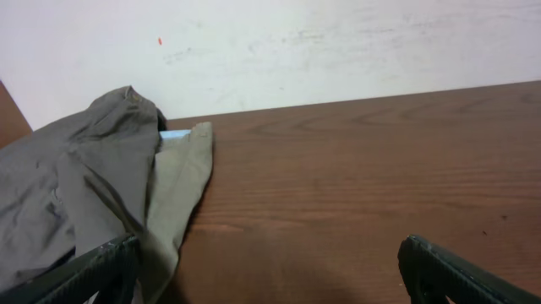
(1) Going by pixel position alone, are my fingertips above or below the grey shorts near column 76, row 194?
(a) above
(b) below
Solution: b
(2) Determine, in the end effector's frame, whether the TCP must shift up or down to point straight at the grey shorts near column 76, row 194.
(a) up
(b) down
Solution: b
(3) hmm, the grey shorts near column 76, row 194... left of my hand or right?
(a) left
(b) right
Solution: a
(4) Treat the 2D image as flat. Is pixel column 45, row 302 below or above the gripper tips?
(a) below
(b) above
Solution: a
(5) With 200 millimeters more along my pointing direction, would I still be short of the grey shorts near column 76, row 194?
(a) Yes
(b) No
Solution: b
